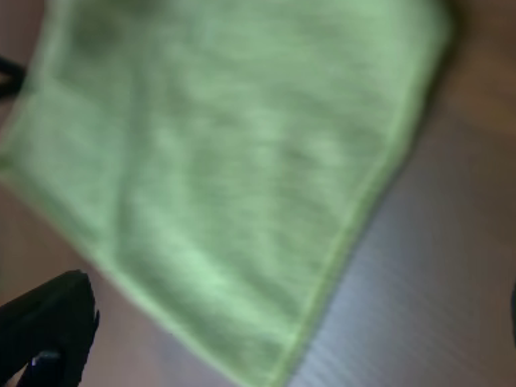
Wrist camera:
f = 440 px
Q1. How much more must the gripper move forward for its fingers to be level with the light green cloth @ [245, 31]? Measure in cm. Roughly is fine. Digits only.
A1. 20

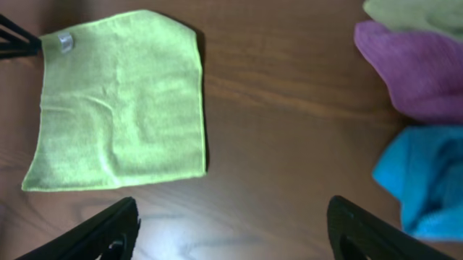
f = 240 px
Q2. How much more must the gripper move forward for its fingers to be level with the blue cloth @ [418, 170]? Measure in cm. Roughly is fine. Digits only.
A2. 14

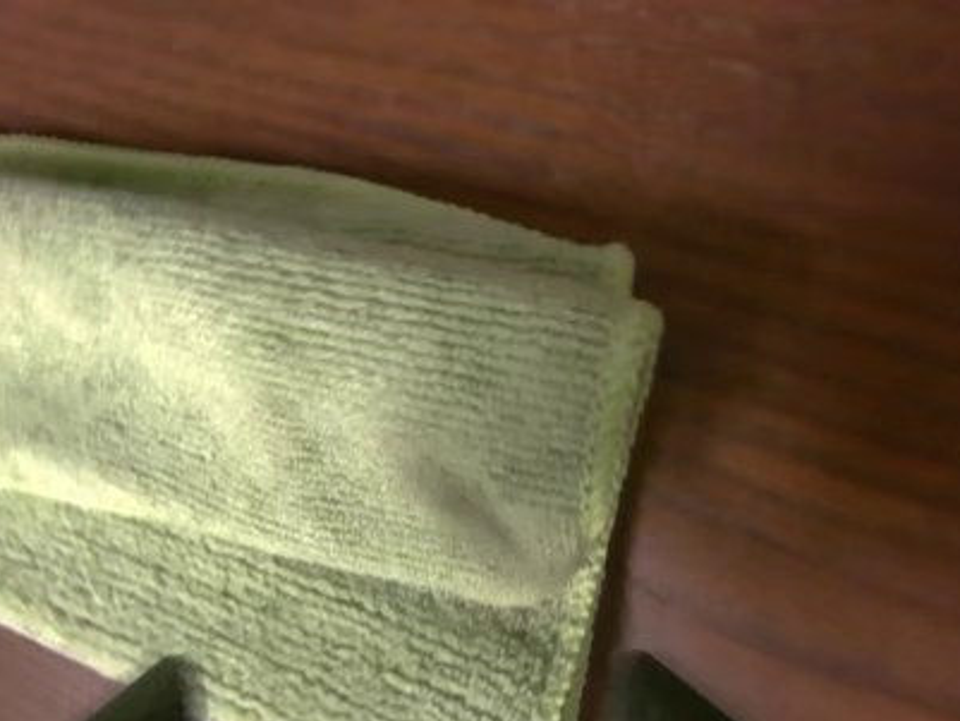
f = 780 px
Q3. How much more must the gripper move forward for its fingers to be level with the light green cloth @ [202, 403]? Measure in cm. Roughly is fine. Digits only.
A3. 6

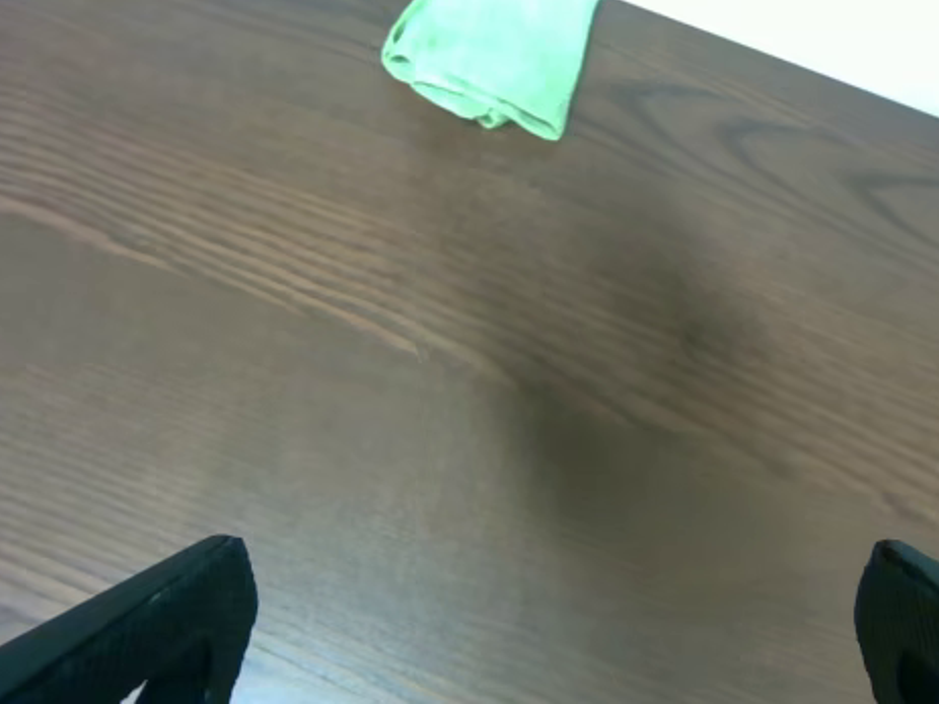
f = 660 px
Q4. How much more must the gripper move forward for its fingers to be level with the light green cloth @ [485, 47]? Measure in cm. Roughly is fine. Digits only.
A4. 42

